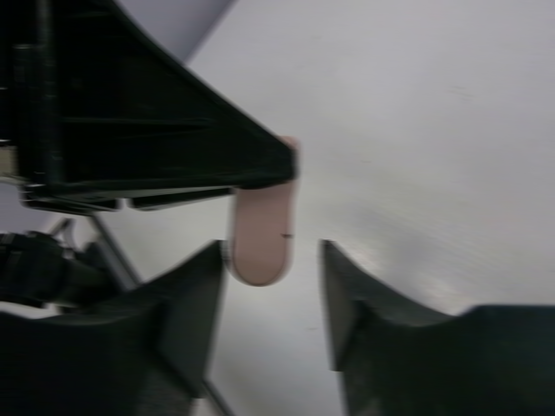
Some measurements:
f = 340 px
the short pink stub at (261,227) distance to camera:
0.129 metres
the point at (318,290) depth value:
0.325 metres
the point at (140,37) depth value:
0.118 metres
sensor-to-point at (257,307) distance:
0.353 metres
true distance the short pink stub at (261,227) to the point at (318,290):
0.213 metres
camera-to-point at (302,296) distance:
0.331 metres
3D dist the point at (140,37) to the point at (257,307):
0.288 metres
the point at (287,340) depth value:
0.319 metres
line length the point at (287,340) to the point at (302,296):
0.042 metres
